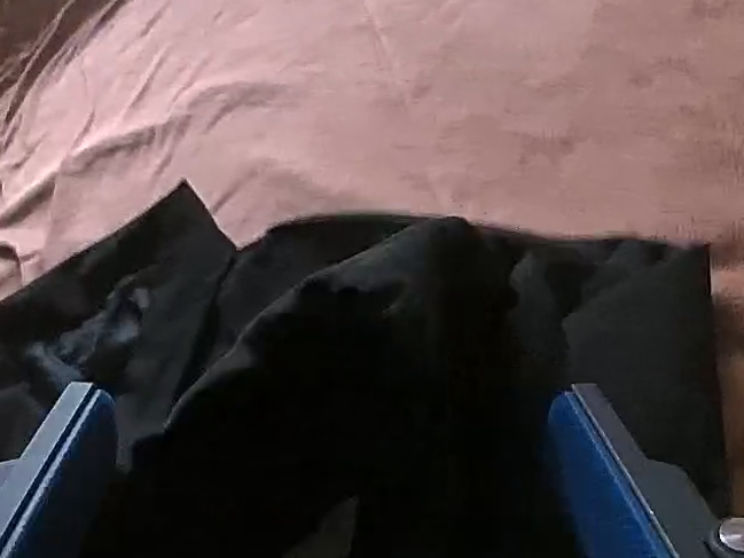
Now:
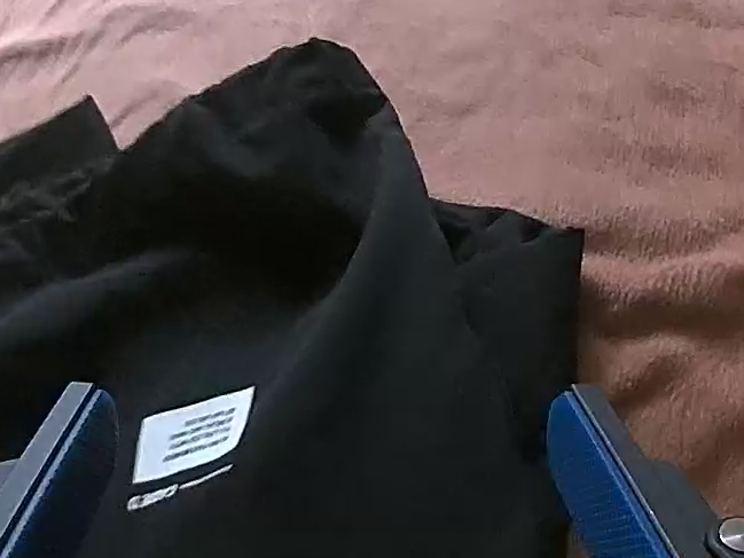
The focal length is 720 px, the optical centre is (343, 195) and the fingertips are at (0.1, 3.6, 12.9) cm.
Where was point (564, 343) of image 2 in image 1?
[704, 367]
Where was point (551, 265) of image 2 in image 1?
[681, 287]
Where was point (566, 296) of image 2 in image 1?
[700, 317]
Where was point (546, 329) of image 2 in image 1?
[682, 355]
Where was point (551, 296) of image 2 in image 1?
[684, 320]
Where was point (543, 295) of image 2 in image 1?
[676, 320]
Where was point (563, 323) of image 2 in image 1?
[701, 347]
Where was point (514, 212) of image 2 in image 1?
[634, 239]
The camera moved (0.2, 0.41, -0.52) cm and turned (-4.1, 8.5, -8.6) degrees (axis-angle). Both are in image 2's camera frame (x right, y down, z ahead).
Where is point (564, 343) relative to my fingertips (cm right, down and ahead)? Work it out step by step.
Match in image 1: (704, 367)
Lens distortion: too large to triangulate
Depth ≈ 19.9 cm
Right of the camera ≈ 6.4 cm
Down from the camera ≈ 4.3 cm
Offset = (right, down, depth) − fingertips = (6.4, 4.3, 19.9) − (0.1, 3.6, 12.9) = (6.3, 0.7, 7.0) cm
Between the fingers? no
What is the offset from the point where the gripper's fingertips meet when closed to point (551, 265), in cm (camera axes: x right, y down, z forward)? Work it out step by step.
Match in image 1: (681, 287)
Lens distortion: too large to triangulate
Depth ≈ 21.3 cm
Right of the camera ≈ 6.4 cm
Down from the camera ≈ 2.1 cm
Offset = (right, down, depth) − fingertips = (6.4, 2.1, 21.3) − (0.1, 3.6, 12.9) = (6.3, -1.5, 8.4) cm
Between the fingers? no
